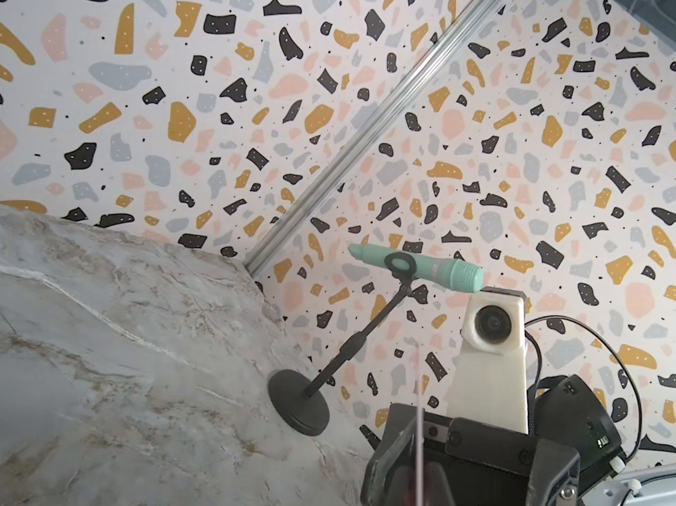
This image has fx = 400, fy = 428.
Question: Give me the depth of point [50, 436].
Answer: 39.1 cm.

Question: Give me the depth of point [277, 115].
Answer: 73.7 cm.

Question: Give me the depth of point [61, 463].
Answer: 37.9 cm.

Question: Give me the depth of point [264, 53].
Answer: 64.3 cm.

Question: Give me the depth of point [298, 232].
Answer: 96.4 cm.

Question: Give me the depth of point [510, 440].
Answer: 21.0 cm.

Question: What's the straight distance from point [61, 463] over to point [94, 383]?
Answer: 8.9 cm.

